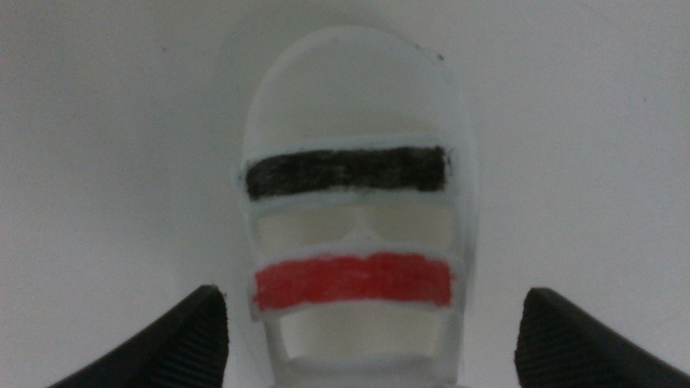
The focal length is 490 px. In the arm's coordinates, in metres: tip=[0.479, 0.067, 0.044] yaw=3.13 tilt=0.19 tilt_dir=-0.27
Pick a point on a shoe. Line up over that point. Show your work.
Shoe: pixel (350, 216)
Spot straight below the gripper: (372, 322)
Gap right in the image ≈ -0.007 m
Gap up in the image ≈ 0.025 m
Image right, in the arm's axes = (cos(yaw), sin(yaw)) = (cos(3.13), sin(3.13)) = (-1.000, 0.012)
Image up, in the arm's axes = (-sin(yaw), cos(yaw)) = (-0.012, -1.000)
Move = gap right * image right + gap up * image up = -0.007 * (-1.000, 0.012) + 0.025 * (-0.012, -1.000) = (0.007, -0.025) m
New position = tip + move = (0.479, 0.067) + (0.007, -0.025) = (0.486, 0.042) m
Distance to move = sqrt(0.007^2 + (-0.025)^2) = 0.026 m
Lined up before moving (within 0.02 m)? 0.026 >= 0.02, so no
